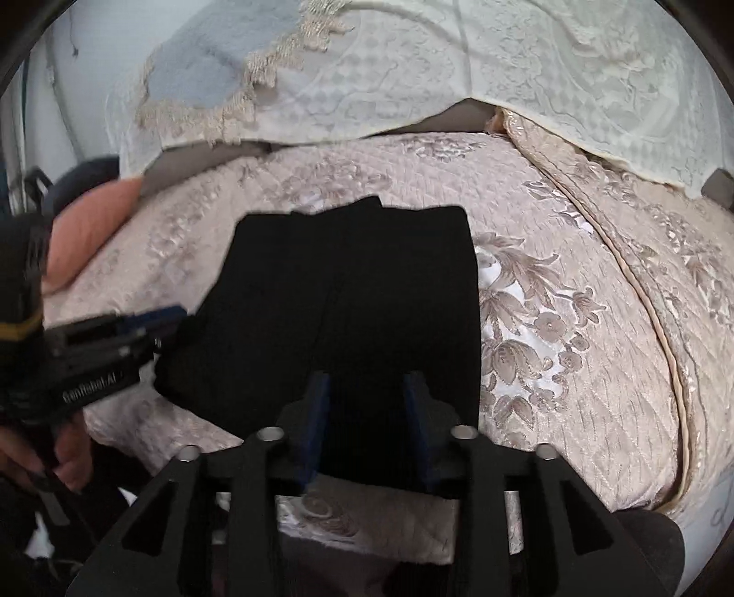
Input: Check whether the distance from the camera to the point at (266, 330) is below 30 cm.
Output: yes
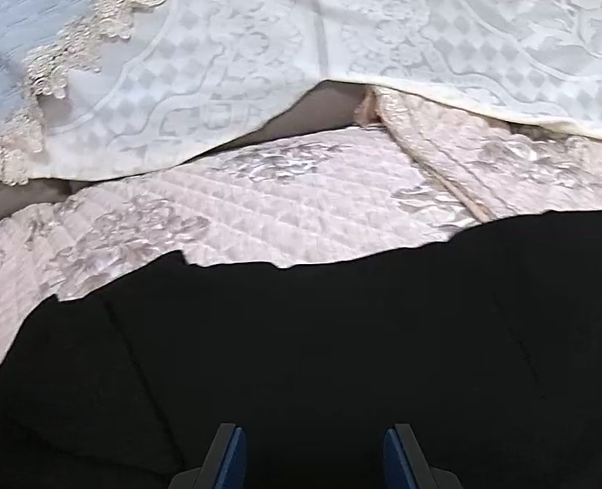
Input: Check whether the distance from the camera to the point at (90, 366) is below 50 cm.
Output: yes
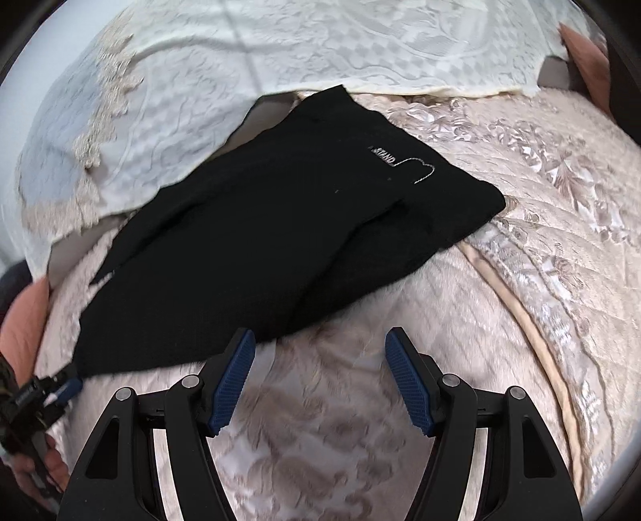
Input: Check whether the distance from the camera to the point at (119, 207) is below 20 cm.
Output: no
